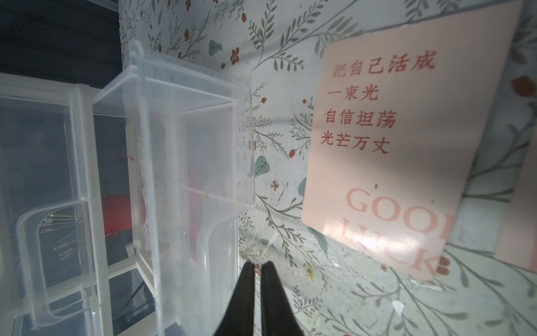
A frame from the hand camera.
How far must you still advance to be level with the pale peach postcard at (392, 151)? Answer in millimeters.
Answer:
~54 mm.
How far do I shift left or right to line up with the pale peach postcard at (392, 151)? Answer in millimeters.
Answer:
87 mm right.
